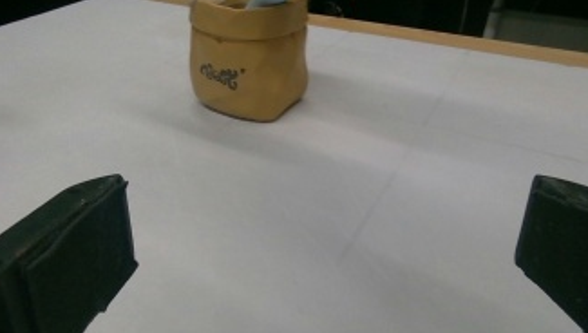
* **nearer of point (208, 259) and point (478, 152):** point (208, 259)
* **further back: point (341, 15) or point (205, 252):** point (341, 15)
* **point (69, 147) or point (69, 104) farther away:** point (69, 104)
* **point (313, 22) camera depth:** 48.7 centimeters
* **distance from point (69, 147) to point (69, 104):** 6.8 centimeters
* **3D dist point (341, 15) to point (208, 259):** 192.6 centimeters
